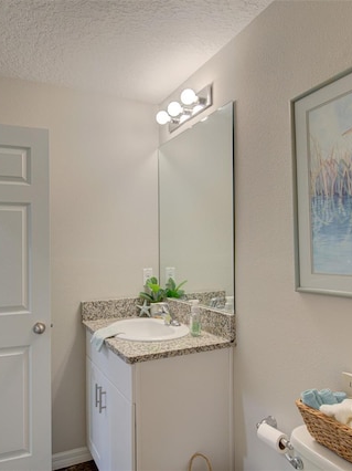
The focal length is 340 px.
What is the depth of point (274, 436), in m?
1.280
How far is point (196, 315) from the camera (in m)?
1.804
